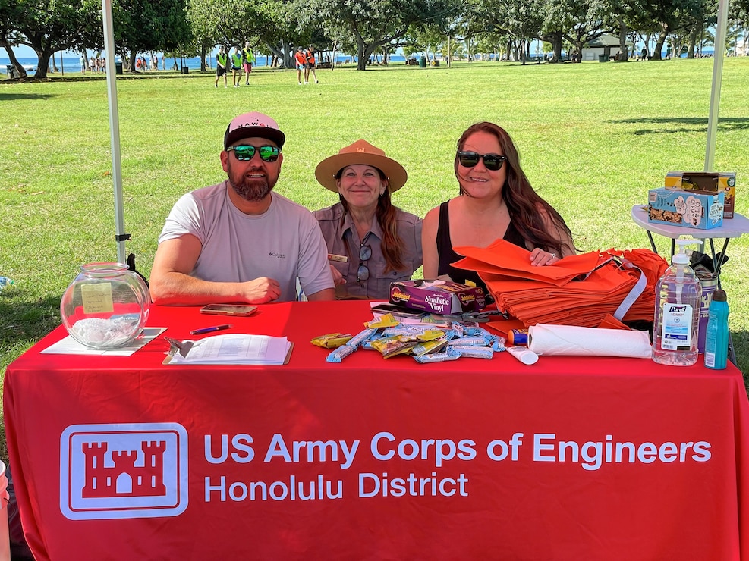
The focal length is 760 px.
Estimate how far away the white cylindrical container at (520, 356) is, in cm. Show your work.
Edge pixels: (508, 347), (534, 364)
Physical size ≈ 8.8 cm
Size in the image = sqrt((534 - 508)^2 + (364 - 347)^2) = 31 px
Distance = focal length * physical size / size in the image = 760 * 8.8 / 31 = 215.7 cm
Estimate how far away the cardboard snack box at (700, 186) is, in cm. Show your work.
Edge pixels: (664, 186), (735, 188)
Physical size ≈ 31.7 cm
Size in the image = sqrt((735 - 664)^2 + (188 - 186)^2) = 71 px
Distance = focal length * physical size / size in the image = 760 * 31.7 / 71 = 339.3 cm
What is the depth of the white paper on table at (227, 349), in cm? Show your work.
Edge pixels: (169, 349), (292, 349)
Physical size ≈ 35.8 cm
Size in the image = 292 - 169 = 123 px
Distance = focal length * physical size / size in the image = 760 * 35.8 / 123 = 221.2 cm
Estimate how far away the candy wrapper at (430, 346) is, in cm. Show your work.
Edge pixels: (411, 352), (448, 342)
Physical size ≈ 10.8 cm
Size in the image = sqrt((448 - 411)^2 + (352 - 342)^2) = 38 px
Distance = focal length * physical size / size in the image = 760 * 10.8 / 38 = 216.0 cm
